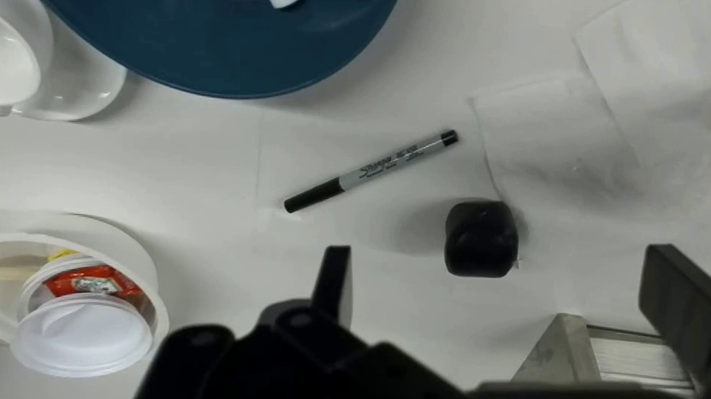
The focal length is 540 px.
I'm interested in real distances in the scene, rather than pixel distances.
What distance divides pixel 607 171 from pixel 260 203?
255 mm

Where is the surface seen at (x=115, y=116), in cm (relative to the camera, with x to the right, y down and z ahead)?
(-15.9, -5.6, 37.5)

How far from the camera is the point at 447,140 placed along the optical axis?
0.357m

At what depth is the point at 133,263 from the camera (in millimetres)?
425

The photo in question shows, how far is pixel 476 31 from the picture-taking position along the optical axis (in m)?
0.312

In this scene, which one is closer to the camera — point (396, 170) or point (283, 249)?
point (396, 170)

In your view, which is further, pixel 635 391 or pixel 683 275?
pixel 683 275

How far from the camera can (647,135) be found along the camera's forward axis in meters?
0.348

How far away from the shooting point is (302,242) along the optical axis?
17.48 inches

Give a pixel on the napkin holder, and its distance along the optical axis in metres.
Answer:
(563, 357), 0.438 metres

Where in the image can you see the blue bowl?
[164,21]

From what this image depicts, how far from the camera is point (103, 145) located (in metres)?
0.392

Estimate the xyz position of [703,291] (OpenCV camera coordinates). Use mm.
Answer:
(82, 22, 123)

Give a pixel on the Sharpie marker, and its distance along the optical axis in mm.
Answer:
(370, 172), 381 mm

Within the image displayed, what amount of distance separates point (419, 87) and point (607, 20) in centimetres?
11.5

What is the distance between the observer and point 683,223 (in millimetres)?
397

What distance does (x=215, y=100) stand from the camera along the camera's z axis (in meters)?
0.360

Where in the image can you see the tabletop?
(203, 176)

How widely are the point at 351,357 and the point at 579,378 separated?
364 millimetres

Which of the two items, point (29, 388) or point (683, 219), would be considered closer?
point (683, 219)

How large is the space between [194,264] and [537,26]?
1.082ft
